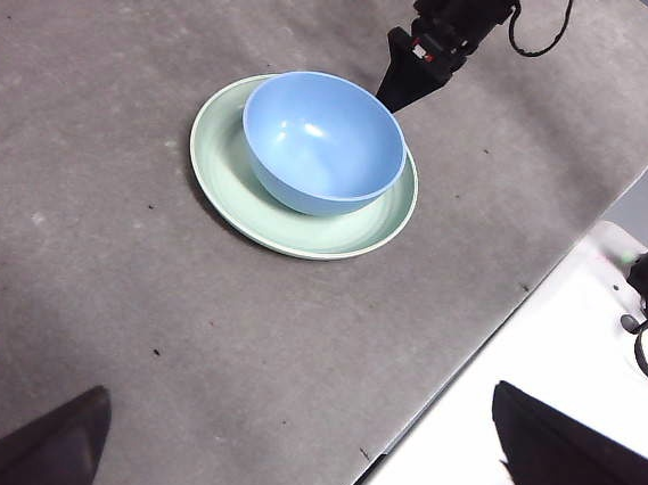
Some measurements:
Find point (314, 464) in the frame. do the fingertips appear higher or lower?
higher
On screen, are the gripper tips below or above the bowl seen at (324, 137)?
below
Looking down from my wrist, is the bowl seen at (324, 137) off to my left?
no
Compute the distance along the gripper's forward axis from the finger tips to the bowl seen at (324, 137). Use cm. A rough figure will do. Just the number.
39
